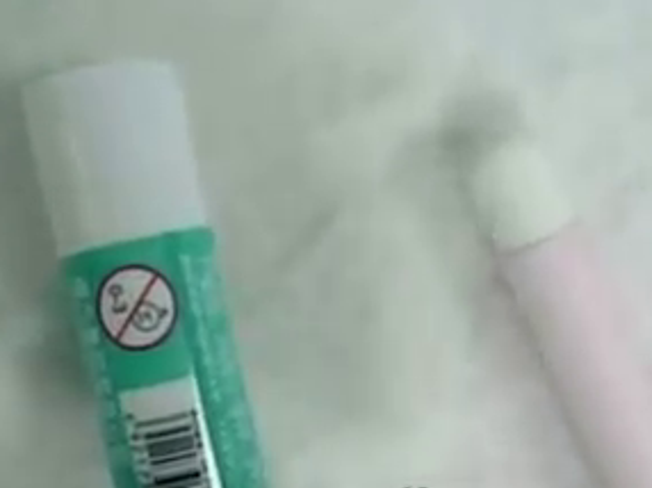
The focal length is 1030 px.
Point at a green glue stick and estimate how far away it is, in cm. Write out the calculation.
Position in the image: (110, 126)
Edge pixels: (99, 404), (239, 373)
Size in the image = √((239 − 99)² + (404 − 373)²) = 143 px
True size ≈ 2.0 cm
Depth = focal length × true size ÷ size in the image = 1030 × 2.0 ÷ 143 = 14.4 cm
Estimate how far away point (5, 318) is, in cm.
15.3
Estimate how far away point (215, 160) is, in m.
0.154
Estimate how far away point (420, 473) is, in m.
0.158
